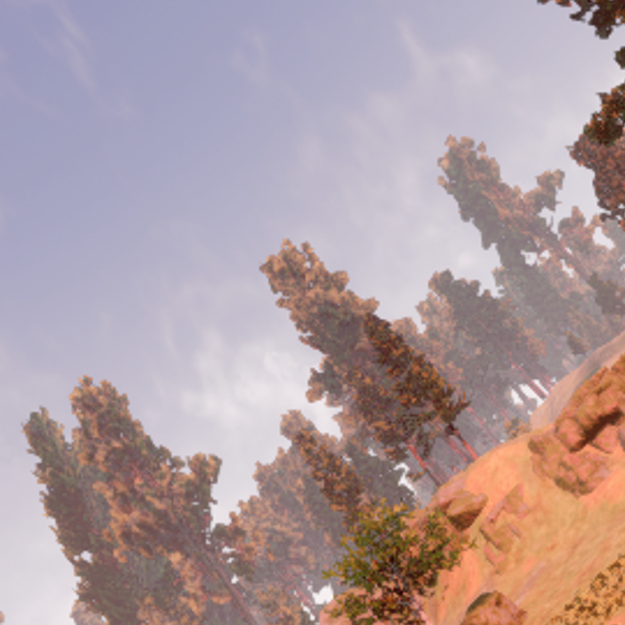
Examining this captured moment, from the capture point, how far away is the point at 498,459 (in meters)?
55.4

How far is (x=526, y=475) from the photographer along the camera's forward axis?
52092 millimetres

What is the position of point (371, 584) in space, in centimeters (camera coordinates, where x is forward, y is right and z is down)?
(4048, 342, 1565)

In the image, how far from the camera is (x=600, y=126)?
4337 cm

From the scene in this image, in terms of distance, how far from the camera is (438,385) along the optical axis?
63.9 m

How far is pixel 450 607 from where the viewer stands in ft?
174

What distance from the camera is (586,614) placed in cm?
3097

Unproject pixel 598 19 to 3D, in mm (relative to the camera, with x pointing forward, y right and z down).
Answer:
(44517, 16918, -16817)

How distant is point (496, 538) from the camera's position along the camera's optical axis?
50.3m

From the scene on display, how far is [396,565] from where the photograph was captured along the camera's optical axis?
130 feet

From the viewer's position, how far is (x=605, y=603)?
99.8ft

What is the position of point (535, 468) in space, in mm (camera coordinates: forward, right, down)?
(51709, 16322, 11556)
